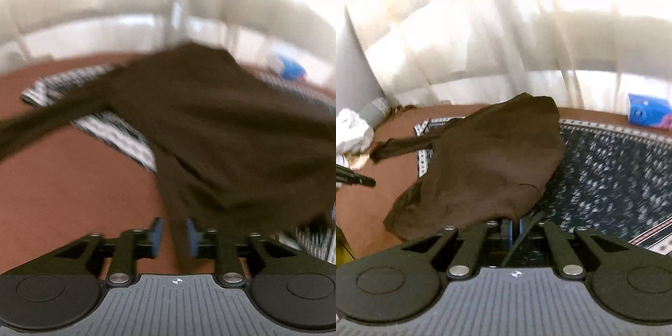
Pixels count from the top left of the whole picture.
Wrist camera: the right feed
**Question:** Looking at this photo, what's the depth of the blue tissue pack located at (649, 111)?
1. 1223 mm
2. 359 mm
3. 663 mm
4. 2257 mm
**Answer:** 2. 359 mm

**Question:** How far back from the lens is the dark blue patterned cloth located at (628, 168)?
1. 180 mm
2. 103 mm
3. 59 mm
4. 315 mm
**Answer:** 4. 315 mm

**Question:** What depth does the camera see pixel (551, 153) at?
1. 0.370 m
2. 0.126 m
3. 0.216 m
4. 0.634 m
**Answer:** 1. 0.370 m

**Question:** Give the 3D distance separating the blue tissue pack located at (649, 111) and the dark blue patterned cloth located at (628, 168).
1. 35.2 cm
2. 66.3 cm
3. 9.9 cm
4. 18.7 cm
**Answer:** 4. 18.7 cm

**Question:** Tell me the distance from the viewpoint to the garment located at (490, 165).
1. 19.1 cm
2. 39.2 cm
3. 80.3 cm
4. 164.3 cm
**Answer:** 2. 39.2 cm

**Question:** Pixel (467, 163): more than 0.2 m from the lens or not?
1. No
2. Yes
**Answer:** 2. Yes

